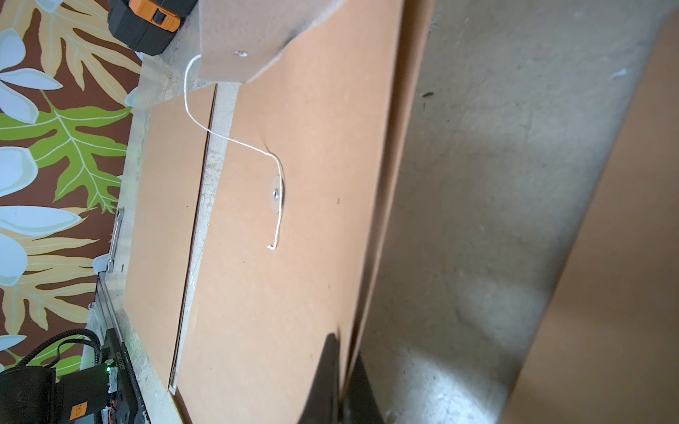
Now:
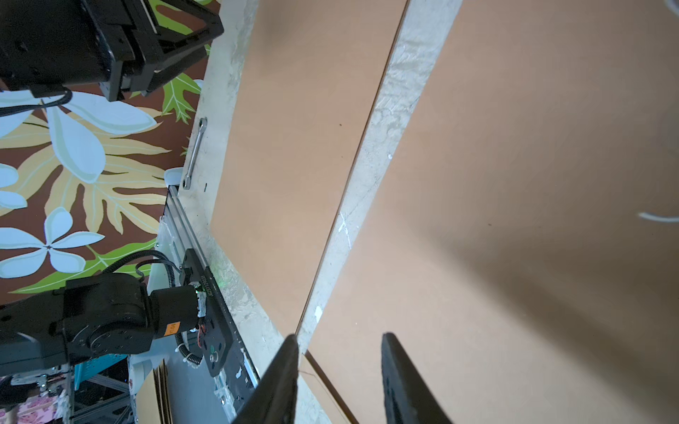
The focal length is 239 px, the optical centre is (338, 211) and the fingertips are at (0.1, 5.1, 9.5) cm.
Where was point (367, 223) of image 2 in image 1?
[200, 272]
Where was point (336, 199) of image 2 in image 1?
[187, 261]
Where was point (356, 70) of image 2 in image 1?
[192, 168]
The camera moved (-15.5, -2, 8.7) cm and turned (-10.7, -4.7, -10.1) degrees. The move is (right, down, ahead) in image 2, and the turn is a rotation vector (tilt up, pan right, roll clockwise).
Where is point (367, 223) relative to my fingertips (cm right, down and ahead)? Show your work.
Match in image 1: (200, 272)
Lens distortion: small
With the camera's turn undone = (200, 272) rotated by (10.7, 4.7, 10.1) degrees = (223, 203)
Disparity in x = 223 − 367 = -144 px
Pixels from centre = 223 − 338 = -115 px
Depth = (focal length × move right − pixels from centre × move ahead) ÷ disparity = (239 × (-15.5) − (-115) × 8.7) ÷ (-144) = (-3704.5 − (-1000.5)) ÷ (-144) = -2704 ÷ (-144) = 18.8 cm
Right of the camera = (x − centre x) × depth ÷ focal length = (367 − 338) × 18.8 ÷ 239 = 2.3 cm
Down from the camera = (y − centre y) × depth ÷ focal length = (223 − 211) × 18.8 ÷ 239 = 0.9 cm
Offset = (right, down, depth) − fingertips = (2.3, 0.9, 18.8) − (0.1, 5.1, 9.5) = (2.2, -4.2, 9.3) cm
Between the fingers? no
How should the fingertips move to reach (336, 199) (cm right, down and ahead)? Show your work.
Match in image 1: (187, 261)
Lens distortion: small
With the camera's turn undone = (187, 261) rotated by (10.7, 4.7, 10.1) degrees = (212, 191)
Disparity in x = 212 − 336 = -124 px
Pixels from centre = 212 − 338 = -126 px
Depth = (focal length × move right − pixels from centre × move ahead) ÷ disparity = (239 × (-15.5) − (-126) × 8.7) ÷ (-124) = (-3704.5 − (-1096.2)) ÷ (-124) = -2608.3 ÷ (-124) = 21.0 cm
Right of the camera = (x − centre x) × depth ÷ focal length = (336 − 338) × 21.0 ÷ 239 = -0.2 cm
Down from the camera = (y − centre y) × depth ÷ focal length = (199 − 211) × 21.0 ÷ 239 = -1.1 cm
Offset = (right, down, depth) − fingertips = (-0.2, -1.1, 21.0) − (0.1, 5.1, 9.5) = (-0.3, -6.2, 11.5) cm
Between the fingers? no
